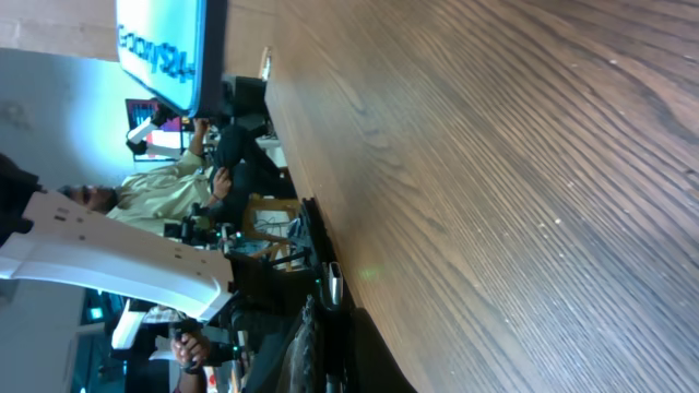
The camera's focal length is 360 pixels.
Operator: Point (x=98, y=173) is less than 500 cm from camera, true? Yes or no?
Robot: yes
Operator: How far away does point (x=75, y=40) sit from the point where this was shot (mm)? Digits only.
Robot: 643
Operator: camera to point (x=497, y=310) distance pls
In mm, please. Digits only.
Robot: 245
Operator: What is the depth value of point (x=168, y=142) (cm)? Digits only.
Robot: 230.0
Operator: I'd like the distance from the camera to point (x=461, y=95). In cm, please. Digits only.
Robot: 26.8
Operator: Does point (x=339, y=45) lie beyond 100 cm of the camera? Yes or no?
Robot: no
